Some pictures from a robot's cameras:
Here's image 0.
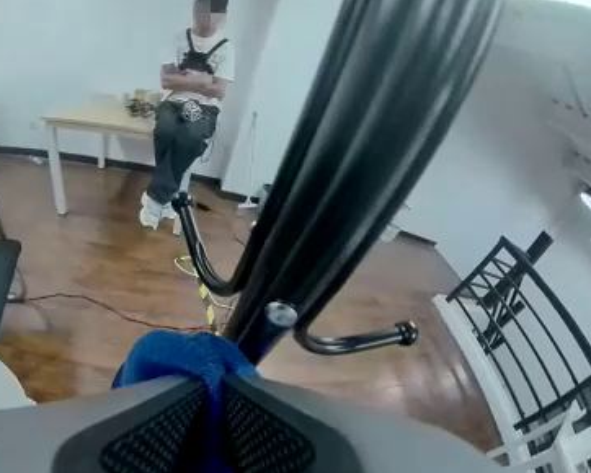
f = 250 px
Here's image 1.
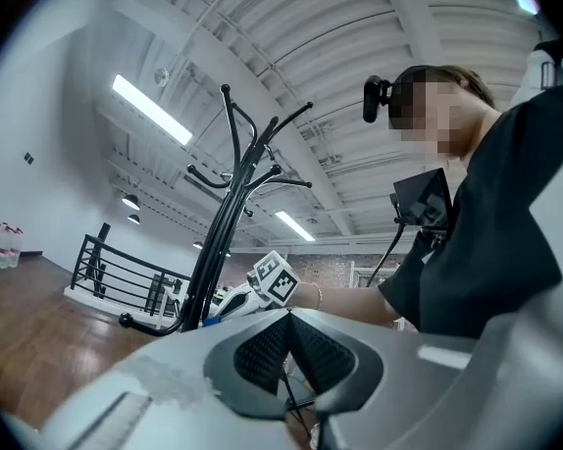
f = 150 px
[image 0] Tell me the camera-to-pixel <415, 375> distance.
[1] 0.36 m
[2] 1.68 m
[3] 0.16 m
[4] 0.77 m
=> [2] 1.68 m
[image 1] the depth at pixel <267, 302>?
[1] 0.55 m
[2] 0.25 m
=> [2] 0.25 m
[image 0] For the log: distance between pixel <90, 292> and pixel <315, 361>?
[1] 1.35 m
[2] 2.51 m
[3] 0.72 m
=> [1] 1.35 m
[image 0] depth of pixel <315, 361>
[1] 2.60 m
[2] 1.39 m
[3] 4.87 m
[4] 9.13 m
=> [2] 1.39 m
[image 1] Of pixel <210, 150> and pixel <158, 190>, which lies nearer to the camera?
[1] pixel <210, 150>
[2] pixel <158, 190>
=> [1] pixel <210, 150>
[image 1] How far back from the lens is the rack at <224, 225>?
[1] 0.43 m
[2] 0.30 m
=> [2] 0.30 m
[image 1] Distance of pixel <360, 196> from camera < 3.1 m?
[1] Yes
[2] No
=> [1] Yes
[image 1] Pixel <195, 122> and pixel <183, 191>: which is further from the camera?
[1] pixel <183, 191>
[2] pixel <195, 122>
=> [1] pixel <183, 191>
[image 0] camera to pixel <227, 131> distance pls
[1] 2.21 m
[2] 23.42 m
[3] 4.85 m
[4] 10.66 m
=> [1] 2.21 m
